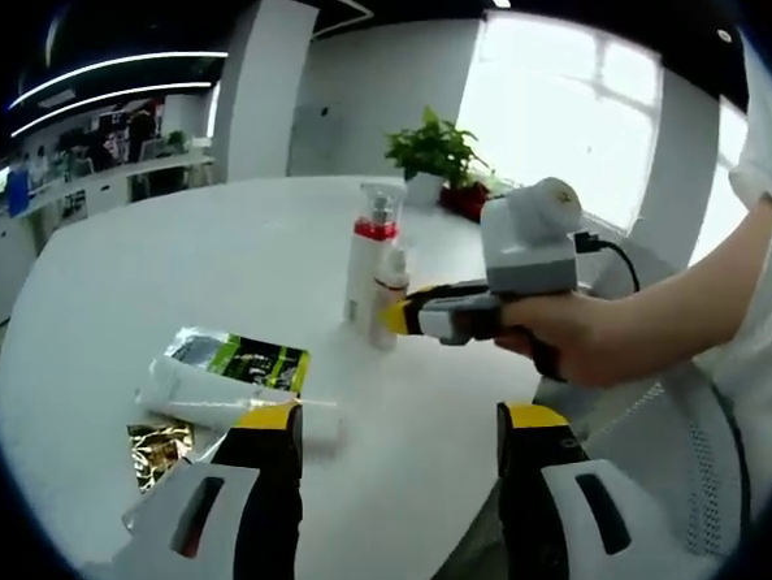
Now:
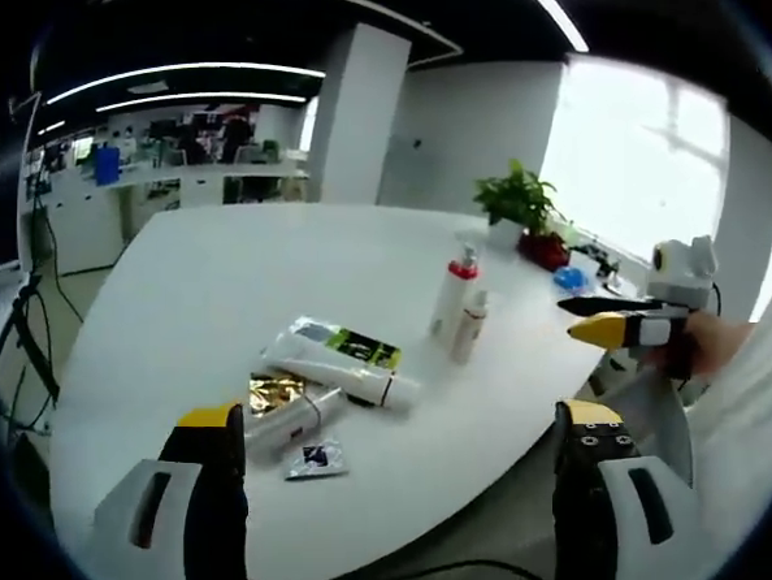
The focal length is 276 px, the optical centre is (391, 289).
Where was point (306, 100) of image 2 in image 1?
[211, 85]
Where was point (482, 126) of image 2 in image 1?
[393, 87]
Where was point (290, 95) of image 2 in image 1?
[195, 81]
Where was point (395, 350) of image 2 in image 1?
[302, 353]
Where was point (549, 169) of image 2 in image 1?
[466, 122]
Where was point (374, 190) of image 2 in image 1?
[283, 165]
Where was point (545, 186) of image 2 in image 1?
[465, 135]
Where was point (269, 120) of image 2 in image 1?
[175, 111]
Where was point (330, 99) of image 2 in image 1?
[233, 79]
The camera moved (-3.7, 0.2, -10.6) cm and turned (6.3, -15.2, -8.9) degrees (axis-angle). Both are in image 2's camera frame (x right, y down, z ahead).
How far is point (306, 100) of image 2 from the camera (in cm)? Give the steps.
Same point in image 1: (211, 85)
Lens distortion: too large to triangulate
Depth ~ 465.4 cm
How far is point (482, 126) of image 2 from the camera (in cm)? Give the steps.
Same point in image 1: (393, 87)
Lens distortion: too large to triangulate
Depth ~ 241.9 cm
